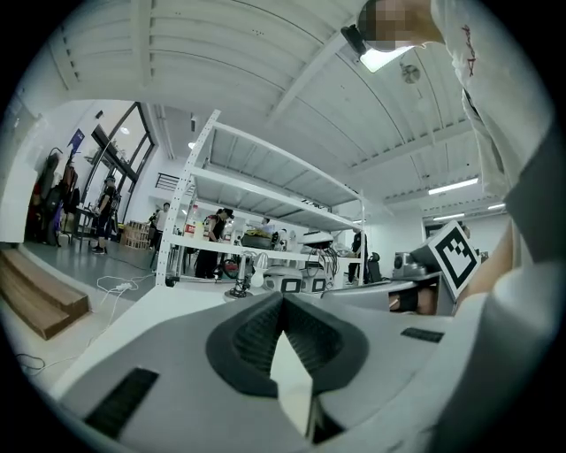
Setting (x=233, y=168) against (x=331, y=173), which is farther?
(x=331, y=173)

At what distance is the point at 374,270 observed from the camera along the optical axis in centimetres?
207.2

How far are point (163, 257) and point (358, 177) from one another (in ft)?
11.417

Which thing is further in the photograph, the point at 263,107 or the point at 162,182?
the point at 162,182

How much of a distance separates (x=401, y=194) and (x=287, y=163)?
12.850 feet

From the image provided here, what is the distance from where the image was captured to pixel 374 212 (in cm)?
476.1

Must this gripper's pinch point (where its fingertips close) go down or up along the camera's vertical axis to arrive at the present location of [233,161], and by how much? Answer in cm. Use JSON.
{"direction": "up", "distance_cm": 71.0}

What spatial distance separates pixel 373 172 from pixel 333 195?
67.24 inches

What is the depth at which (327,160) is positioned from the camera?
2272mm

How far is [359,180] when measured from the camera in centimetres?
277.1

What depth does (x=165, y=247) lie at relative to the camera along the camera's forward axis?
1.849 feet

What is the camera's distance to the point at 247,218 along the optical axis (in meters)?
5.553

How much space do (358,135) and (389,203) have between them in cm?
276.0

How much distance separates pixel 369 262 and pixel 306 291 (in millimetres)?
1574

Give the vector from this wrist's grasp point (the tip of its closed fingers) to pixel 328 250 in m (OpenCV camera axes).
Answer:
(0.433, 0.188, 1.105)

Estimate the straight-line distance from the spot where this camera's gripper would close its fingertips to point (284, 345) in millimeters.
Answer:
339

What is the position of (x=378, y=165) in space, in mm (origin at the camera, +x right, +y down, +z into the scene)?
(1799, -1136, 2059)

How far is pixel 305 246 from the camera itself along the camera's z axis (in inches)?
47.89

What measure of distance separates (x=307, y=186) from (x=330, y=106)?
3.781ft

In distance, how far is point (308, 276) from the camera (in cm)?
126.8

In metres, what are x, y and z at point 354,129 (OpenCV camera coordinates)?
(1.098, -1.463, 1.628)

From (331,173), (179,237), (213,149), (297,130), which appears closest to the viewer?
(179,237)

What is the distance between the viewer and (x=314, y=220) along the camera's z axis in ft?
4.918

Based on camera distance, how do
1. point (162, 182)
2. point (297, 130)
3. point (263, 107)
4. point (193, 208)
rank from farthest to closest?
point (162, 182)
point (297, 130)
point (263, 107)
point (193, 208)

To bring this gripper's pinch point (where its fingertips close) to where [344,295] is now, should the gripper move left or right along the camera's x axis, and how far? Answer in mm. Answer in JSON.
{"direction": "right", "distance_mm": 58}

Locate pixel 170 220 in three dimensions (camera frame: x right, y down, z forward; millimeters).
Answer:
(-594, -25, 588)
